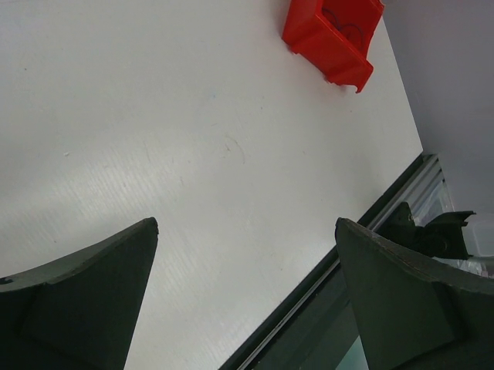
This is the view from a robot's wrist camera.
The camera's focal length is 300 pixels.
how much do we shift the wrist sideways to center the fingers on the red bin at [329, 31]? 11.2 centimetres to the right.
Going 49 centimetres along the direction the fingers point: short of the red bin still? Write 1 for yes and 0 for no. 0
